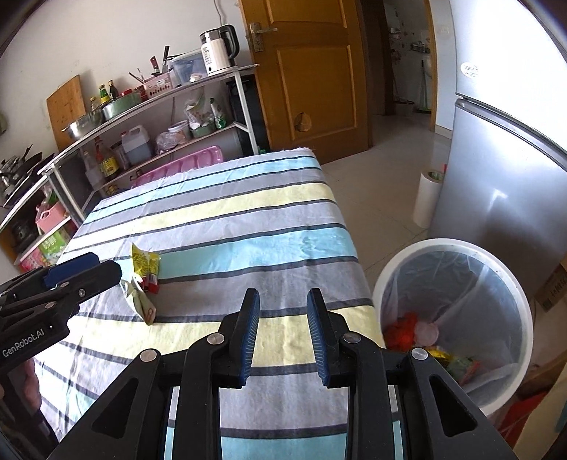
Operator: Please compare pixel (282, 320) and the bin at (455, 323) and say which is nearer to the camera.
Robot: Pixel (282, 320).
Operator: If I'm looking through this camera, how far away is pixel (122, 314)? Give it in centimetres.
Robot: ~20.1 cm.
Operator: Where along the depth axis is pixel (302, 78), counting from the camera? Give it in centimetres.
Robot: ~107.7 cm.
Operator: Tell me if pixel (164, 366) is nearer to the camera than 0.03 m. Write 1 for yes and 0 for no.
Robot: 0
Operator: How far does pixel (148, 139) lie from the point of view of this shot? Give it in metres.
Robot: ~1.071 m.
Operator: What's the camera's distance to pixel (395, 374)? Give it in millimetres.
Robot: ~62 mm.
